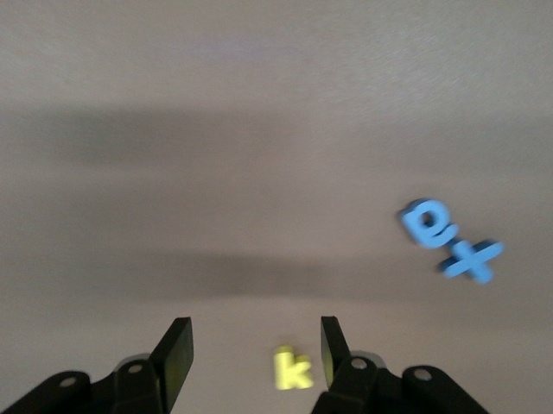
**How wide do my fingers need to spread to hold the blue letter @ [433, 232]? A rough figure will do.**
3 centimeters

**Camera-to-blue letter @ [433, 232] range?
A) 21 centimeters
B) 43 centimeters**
A) 21 centimeters

